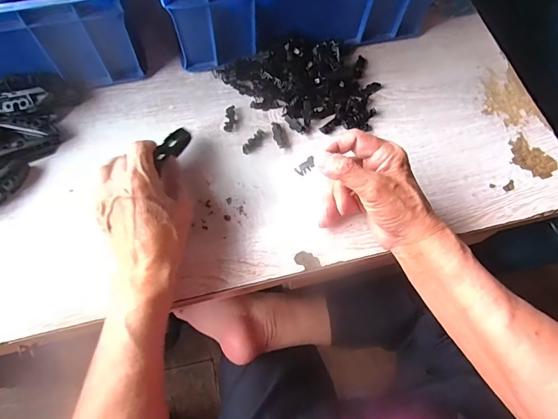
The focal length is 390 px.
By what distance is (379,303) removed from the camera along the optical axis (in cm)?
59.7

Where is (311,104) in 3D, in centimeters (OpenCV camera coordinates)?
(3.9, -12.8, 46.3)

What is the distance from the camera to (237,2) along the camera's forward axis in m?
0.409

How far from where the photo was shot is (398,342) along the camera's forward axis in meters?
0.592

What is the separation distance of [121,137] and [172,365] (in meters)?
0.804

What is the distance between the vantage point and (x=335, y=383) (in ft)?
1.986

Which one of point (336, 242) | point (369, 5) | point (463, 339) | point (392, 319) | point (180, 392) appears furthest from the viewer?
point (180, 392)

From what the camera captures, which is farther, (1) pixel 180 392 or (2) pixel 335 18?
(1) pixel 180 392

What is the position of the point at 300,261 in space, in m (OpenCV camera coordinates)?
(0.022, 0.053, 0.404)

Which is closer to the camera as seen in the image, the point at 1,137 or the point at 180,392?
the point at 1,137

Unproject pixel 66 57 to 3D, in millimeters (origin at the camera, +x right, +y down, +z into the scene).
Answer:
(-236, -169, 426)

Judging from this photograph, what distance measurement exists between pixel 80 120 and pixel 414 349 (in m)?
0.559

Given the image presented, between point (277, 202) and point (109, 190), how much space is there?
0.566ft

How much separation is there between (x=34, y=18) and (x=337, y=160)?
0.322 metres

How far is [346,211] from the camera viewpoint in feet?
1.279

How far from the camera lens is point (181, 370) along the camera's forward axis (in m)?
1.071

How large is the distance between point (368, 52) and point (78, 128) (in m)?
0.382

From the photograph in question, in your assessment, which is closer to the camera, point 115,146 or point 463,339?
point 463,339

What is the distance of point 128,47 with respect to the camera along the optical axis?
436 millimetres

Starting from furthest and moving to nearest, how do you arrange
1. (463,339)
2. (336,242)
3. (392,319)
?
(392,319) > (336,242) > (463,339)

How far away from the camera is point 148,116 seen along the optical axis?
468mm

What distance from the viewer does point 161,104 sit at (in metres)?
0.477

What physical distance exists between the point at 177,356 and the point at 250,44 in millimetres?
899
